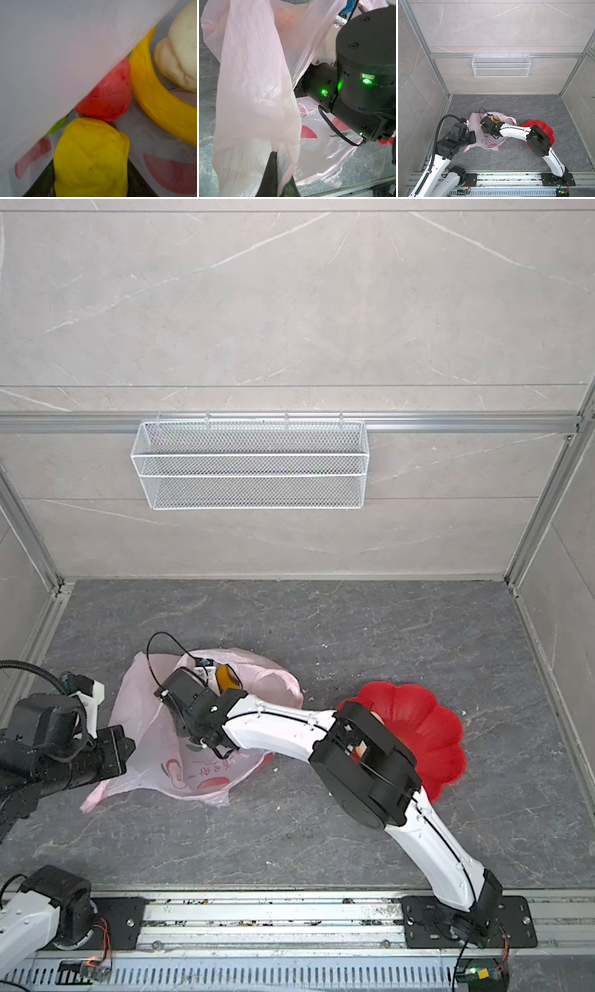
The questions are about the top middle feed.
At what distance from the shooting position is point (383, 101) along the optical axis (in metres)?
0.11

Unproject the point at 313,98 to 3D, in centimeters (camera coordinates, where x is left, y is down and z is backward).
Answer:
(-2.3, -0.1, -18.9)

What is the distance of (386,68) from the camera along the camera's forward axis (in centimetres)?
7.9

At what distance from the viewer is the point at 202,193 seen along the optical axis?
0.678 feet

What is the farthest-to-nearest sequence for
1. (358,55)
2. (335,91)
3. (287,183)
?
(335,91) > (358,55) > (287,183)

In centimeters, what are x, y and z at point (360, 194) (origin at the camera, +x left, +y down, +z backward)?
(-18.5, 27.4, -42.5)

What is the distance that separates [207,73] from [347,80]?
252mm

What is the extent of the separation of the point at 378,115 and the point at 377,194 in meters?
0.46

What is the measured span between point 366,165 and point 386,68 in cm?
46.3

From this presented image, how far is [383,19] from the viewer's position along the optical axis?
9.3 centimetres

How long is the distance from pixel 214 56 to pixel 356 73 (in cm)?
26.2

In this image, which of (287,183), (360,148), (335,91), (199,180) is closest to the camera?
(287,183)

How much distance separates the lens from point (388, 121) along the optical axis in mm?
131

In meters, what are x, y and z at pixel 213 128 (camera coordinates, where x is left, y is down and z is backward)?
(0.167, 0.055, -0.220)

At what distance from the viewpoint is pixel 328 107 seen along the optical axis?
0.17 m

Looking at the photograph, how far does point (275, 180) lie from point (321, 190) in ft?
1.13

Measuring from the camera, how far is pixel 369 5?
0.571 ft

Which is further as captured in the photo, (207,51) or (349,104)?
(207,51)

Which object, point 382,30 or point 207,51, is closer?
point 382,30

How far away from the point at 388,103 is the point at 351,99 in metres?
0.03

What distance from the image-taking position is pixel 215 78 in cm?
22.5

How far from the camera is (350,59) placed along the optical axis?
8.6 cm
